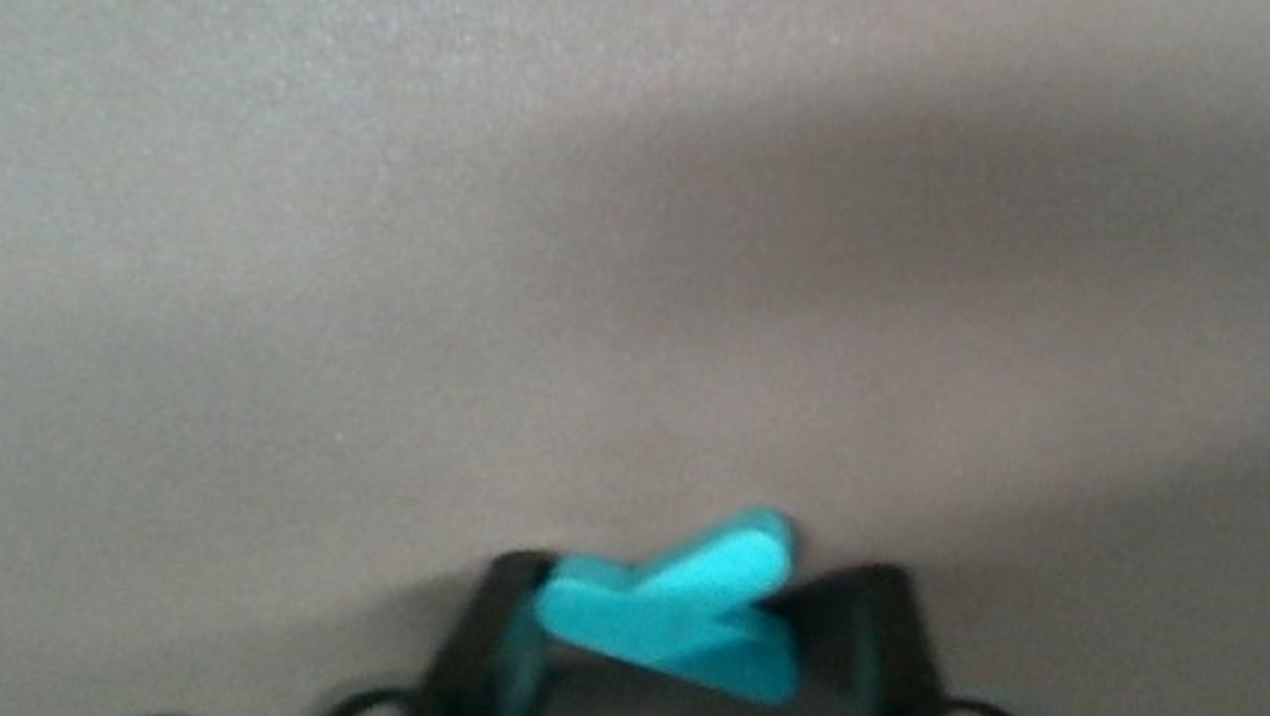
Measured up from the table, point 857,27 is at 0 cm.
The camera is 15 cm above the table.
